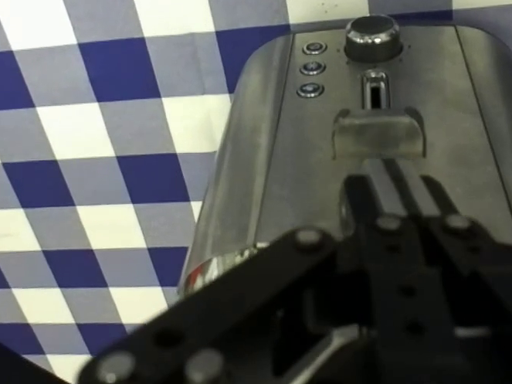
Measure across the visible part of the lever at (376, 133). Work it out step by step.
Actual size ≈ 3.1 cm
Edges: (332, 134), (423, 133)
Apparent size = √((423 - 332)² + (134 - 133)²) = 91 px
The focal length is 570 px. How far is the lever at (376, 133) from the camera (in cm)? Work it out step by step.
Depth = focal length × actual size / apparent size = 570 × 3.1 / 91 = 19.4 cm
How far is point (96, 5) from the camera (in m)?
0.325
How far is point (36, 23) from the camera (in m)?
0.336
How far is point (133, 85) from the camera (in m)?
0.349
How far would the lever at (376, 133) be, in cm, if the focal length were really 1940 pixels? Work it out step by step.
Depth = focal length × actual size / apparent size = 1940 × 3.1 / 91 = 66.1 cm
